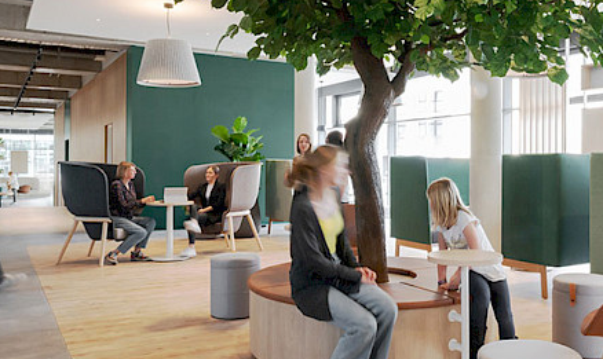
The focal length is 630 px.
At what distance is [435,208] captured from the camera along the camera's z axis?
128 inches

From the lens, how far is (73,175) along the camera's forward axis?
22.1ft

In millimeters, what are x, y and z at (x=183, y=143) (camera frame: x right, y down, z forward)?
(-1950, -614, 10940)

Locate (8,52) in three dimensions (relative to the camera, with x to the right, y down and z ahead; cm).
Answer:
(-584, -258, 1343)

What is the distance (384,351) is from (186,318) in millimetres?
2090

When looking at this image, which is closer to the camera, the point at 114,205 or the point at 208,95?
the point at 114,205

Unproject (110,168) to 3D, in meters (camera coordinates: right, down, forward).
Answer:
(-2.55, -0.16, 8.91)

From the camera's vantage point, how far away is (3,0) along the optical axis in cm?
960

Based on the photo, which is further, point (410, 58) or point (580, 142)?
point (580, 142)

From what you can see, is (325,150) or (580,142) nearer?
(325,150)

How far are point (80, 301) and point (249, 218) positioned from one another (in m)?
3.31

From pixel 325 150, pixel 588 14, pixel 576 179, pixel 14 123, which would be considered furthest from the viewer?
pixel 14 123

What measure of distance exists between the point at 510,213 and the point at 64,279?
13.5 ft

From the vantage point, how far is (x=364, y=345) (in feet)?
8.95

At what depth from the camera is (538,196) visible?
5.00 metres

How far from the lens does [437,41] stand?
302 centimetres

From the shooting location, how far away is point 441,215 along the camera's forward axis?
127 inches

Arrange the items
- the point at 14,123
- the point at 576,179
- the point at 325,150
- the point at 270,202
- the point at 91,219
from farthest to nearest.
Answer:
the point at 14,123 > the point at 270,202 > the point at 91,219 > the point at 576,179 > the point at 325,150

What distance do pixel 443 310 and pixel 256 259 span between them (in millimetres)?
1872

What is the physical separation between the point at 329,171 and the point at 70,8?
622 centimetres

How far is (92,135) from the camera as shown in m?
14.7

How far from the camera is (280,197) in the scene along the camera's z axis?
32.0 feet

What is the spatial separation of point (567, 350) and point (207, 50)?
9434 millimetres
